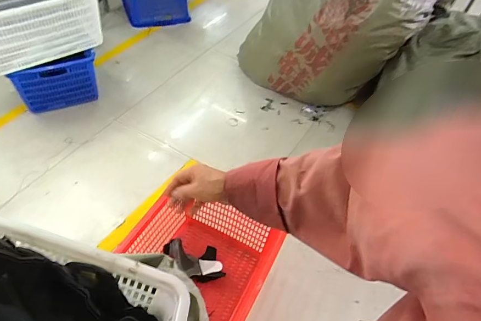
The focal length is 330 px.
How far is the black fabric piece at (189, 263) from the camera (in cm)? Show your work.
Edges: (162, 252), (223, 267)
Physical size ≈ 21.5 cm
Size in pixels = √((223 - 162)² + (267 - 252)²) = 63 px
Depth = focal length × physical size / size in pixels = 330 × 21.5 / 63 = 112.6 cm
